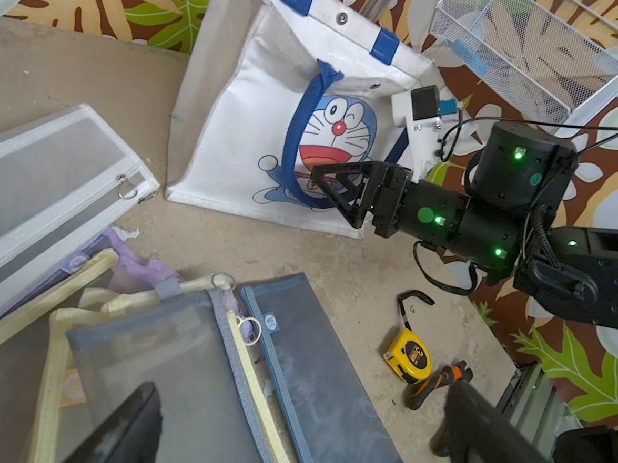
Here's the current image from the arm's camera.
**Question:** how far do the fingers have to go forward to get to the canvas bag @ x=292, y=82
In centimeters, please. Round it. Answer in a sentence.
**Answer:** In the gripper's forward direction, the gap from the tips to the canvas bag @ x=292, y=82 measures 28 cm.

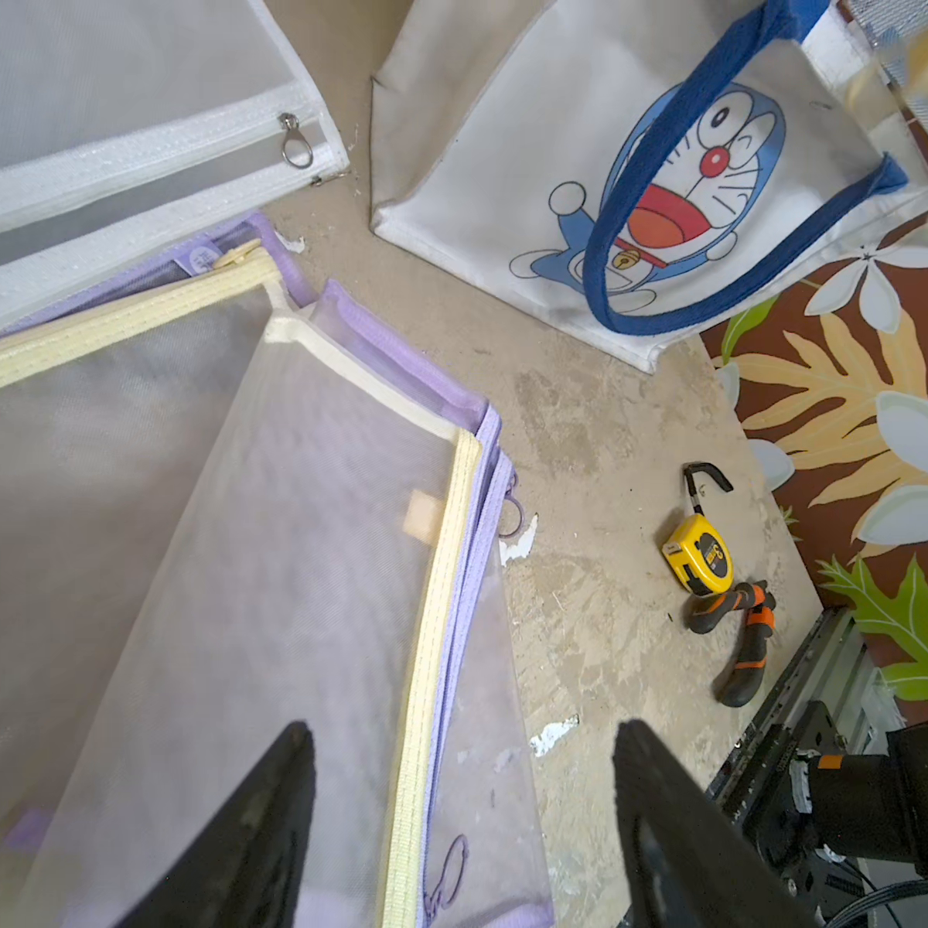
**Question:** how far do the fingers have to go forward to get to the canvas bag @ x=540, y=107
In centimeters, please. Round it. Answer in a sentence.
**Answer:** In the gripper's forward direction, the gap from the tips to the canvas bag @ x=540, y=107 measures 27 cm.

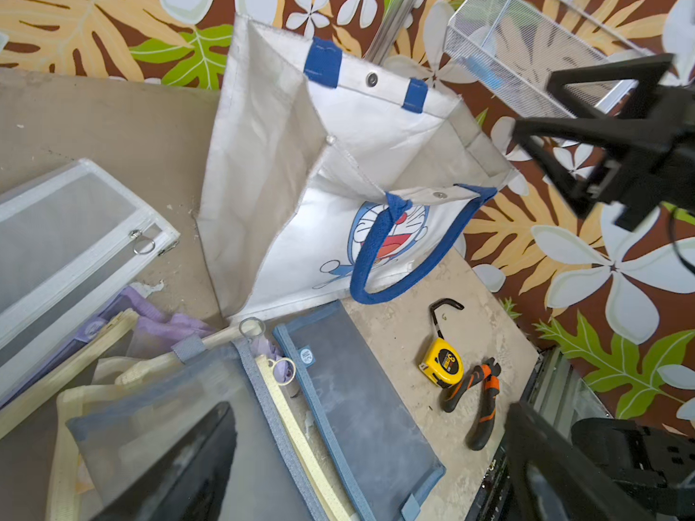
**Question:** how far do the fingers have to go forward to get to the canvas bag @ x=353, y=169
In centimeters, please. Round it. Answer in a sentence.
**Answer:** In the gripper's forward direction, the gap from the tips to the canvas bag @ x=353, y=169 measures 16 cm.

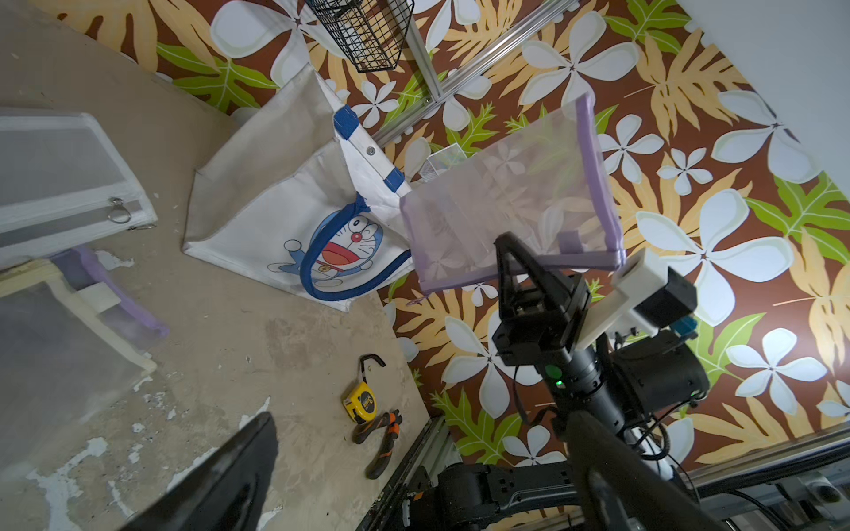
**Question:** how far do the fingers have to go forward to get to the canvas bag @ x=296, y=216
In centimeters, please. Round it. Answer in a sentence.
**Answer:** In the gripper's forward direction, the gap from the tips to the canvas bag @ x=296, y=216 measures 31 cm.

